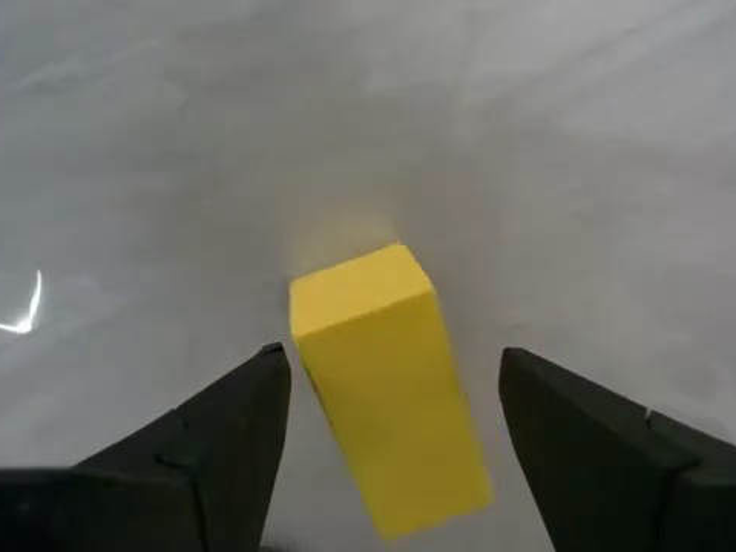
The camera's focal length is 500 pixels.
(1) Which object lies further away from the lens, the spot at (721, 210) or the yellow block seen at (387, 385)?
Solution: the spot at (721, 210)
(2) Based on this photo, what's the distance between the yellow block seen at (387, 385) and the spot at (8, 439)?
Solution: 105 mm
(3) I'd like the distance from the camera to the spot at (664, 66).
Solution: 118 mm
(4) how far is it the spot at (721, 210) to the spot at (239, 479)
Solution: 137 mm
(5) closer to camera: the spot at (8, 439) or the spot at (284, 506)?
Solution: the spot at (8, 439)
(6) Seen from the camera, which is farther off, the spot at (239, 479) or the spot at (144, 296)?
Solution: the spot at (144, 296)
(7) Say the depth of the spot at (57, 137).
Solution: 103 mm
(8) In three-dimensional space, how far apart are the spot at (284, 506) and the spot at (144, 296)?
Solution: 77 mm
